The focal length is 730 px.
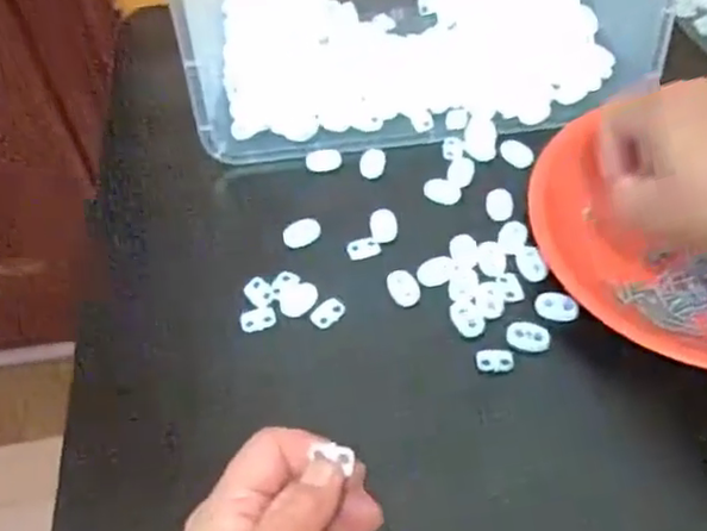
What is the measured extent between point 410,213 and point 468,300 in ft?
0.233

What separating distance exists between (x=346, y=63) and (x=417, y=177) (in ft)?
0.364

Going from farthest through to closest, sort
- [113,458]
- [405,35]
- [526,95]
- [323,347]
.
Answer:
1. [405,35]
2. [526,95]
3. [323,347]
4. [113,458]

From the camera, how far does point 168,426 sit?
37.8 cm

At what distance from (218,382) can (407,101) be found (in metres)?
0.228

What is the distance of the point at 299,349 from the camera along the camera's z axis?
40.4 cm

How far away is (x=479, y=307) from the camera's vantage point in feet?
1.331

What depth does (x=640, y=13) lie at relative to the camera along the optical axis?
50.0 centimetres

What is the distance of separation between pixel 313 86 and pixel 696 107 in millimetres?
247

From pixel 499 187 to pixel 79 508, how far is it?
0.967 ft

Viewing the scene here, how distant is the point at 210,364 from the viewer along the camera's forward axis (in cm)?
39.6

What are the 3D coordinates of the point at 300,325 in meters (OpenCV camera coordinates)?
(-0.029, 0.033, 0.407)

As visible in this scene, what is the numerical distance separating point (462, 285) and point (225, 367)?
13.9 cm

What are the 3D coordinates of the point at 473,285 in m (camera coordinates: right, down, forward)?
(0.067, 0.011, 0.414)

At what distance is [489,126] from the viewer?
18.86 inches

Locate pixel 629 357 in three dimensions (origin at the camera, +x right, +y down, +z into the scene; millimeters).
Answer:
(141, 47, 376)

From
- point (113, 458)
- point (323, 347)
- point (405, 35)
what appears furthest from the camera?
point (405, 35)

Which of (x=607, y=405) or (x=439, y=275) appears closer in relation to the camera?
(x=607, y=405)

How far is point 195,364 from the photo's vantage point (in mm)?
395

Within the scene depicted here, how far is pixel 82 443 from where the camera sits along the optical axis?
14.15 inches

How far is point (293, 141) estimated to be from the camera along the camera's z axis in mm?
480

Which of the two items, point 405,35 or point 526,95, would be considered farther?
point 405,35

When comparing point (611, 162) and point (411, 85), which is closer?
point (611, 162)
